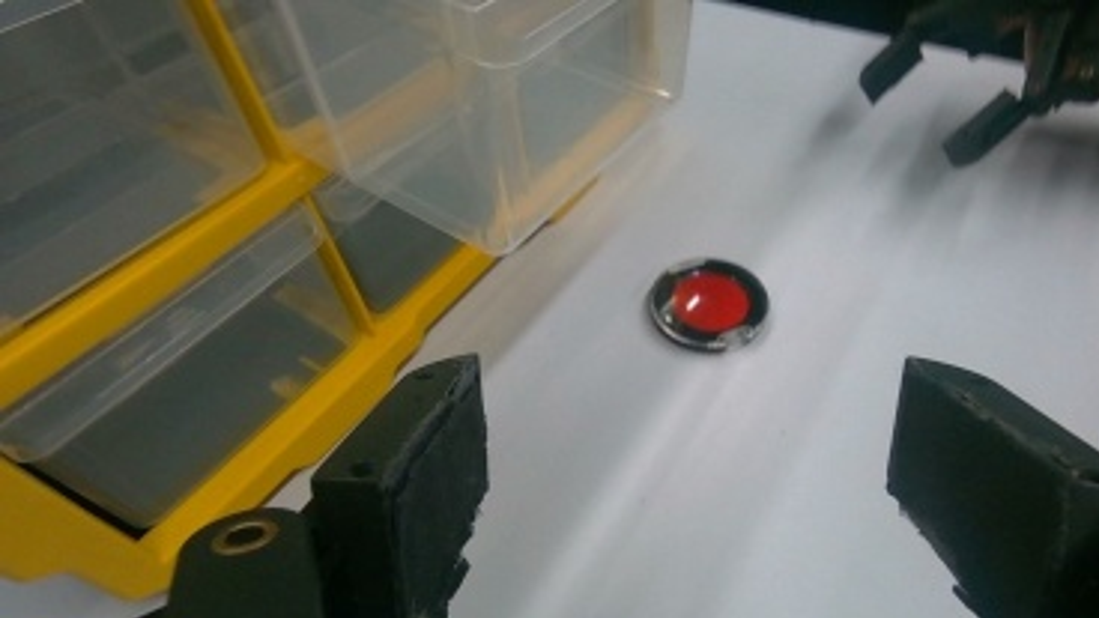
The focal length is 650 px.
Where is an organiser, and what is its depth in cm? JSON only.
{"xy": [129, 425], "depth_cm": 21.9}
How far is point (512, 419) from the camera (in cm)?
30.4
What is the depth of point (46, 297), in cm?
18.7
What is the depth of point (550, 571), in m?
0.259
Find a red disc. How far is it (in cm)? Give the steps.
Location: (709, 297)
Opposite edges: (673, 303), (748, 303)
Size in pixels = 748 − 673 = 75 px
Actual size ≈ 3.9 cm
Depth = focal length × actual size / size in pixels = 650 × 3.9 / 75 = 33.8 cm
